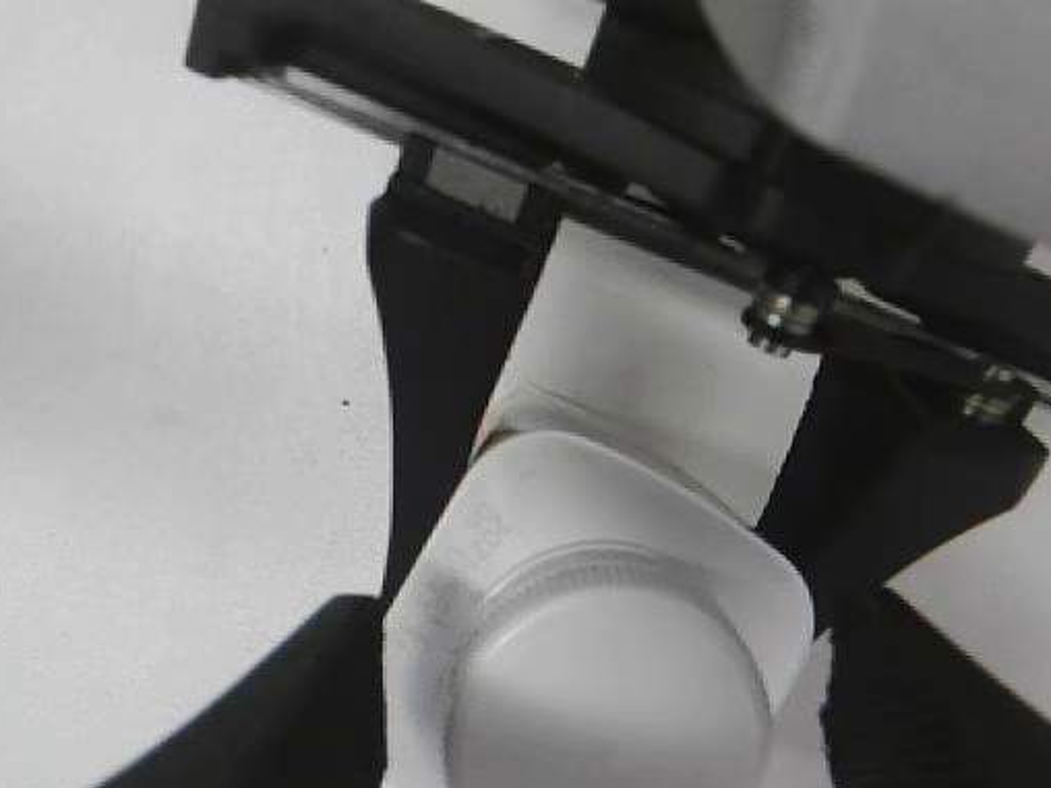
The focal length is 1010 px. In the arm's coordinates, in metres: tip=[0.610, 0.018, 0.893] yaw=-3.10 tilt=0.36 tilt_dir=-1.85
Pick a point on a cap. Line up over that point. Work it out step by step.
Cap: pixel (609, 722)
Going straight down, the gripper lands at: (612, 672)
Gap right in the image ≈ -0.002 m
Gap up in the image ≈ -0.002 m
Image right, in the arm's axes = (cos(yaw), sin(yaw)) = (cos(-3.10), sin(-3.10)) = (-0.999, -0.042)
Image up, in the arm's axes = (-sin(yaw), cos(yaw)) = (0.042, -0.999)
Move = gap right × image right + gap up × image up = -0.002 × (-0.999, -0.042) + (-0.002) × (0.042, -0.999) = (0.002, 0.002) m
Goal = tip + move = (0.610, 0.018) + (0.002, 0.002) = (0.612, 0.020) m
Length of the move = √(0.002² + 0.002²) = 0.003 m
Lined up to begin with (within 0.02 m)? 0.003 < 0.02, so yes
